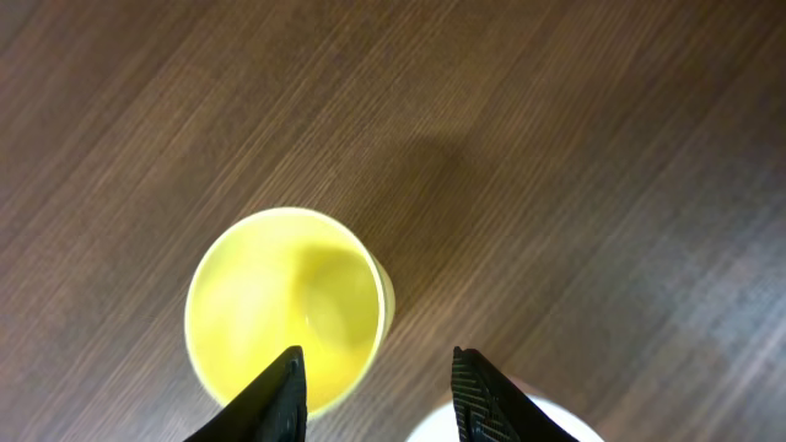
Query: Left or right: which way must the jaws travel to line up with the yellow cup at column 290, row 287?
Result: left
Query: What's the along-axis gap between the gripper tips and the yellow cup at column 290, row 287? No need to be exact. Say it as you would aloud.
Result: eleven centimetres
